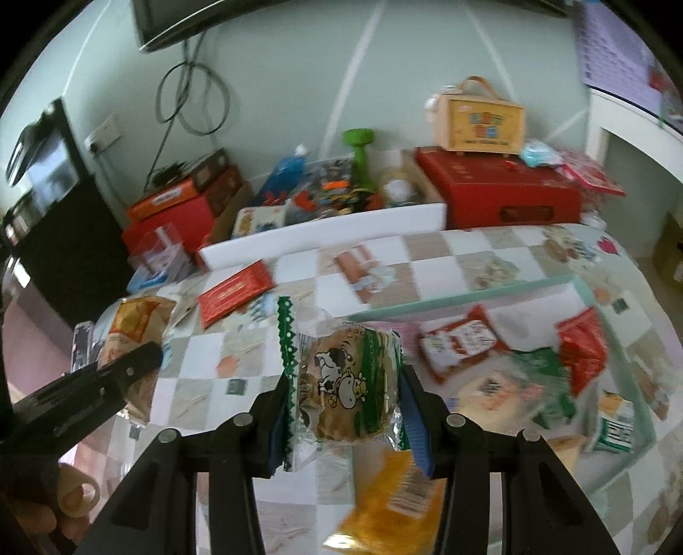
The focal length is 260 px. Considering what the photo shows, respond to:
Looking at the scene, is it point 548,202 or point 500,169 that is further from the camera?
point 500,169

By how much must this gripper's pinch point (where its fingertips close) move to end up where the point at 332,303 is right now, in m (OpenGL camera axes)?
(-0.017, 0.033, -0.179)

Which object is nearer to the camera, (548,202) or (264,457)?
(264,457)

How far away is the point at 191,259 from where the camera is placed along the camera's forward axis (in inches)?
20.77

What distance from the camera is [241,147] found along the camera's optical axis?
534 mm

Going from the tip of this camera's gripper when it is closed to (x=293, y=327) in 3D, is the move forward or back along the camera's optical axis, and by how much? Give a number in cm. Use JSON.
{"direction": "back", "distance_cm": 3.7}

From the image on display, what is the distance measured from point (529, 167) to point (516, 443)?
606 mm

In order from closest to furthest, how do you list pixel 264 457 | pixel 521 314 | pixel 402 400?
pixel 264 457, pixel 402 400, pixel 521 314

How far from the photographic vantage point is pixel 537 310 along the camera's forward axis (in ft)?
0.80

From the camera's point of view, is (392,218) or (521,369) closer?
(521,369)

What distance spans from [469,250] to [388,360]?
0.904 ft

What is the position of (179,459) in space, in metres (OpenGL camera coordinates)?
(-0.049, -0.047, -0.055)

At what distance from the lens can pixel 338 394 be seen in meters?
0.09

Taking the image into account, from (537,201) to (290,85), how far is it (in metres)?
0.57

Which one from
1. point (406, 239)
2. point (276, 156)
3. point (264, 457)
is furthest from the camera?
point (276, 156)

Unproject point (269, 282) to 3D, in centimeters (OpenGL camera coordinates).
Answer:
(-10.3, 2.5, -34.2)

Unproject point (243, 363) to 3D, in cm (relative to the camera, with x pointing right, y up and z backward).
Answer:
(-11.5, -7.0, -27.4)

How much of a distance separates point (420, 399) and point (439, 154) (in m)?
0.57

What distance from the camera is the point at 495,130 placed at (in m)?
0.42

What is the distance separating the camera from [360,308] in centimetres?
29.8

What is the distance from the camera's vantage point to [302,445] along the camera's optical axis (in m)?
0.08

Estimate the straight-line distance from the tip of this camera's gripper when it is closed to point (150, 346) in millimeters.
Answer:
126

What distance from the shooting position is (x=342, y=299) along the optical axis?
0.31 metres

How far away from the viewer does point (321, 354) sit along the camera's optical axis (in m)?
0.09

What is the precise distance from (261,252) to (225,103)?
41.9 cm

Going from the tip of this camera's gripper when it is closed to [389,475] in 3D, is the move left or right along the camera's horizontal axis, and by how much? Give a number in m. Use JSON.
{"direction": "right", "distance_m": 0.027}

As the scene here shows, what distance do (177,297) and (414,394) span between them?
0.38m
